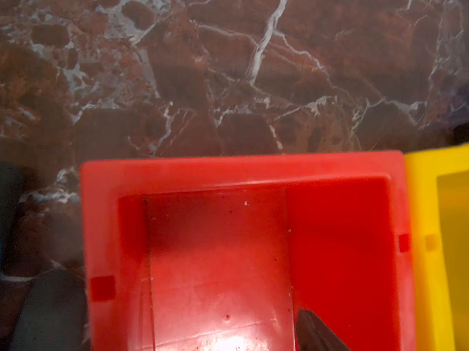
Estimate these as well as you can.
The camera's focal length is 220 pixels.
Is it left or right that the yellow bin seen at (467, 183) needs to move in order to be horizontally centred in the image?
Left.
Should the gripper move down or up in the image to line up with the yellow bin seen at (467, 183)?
Up.
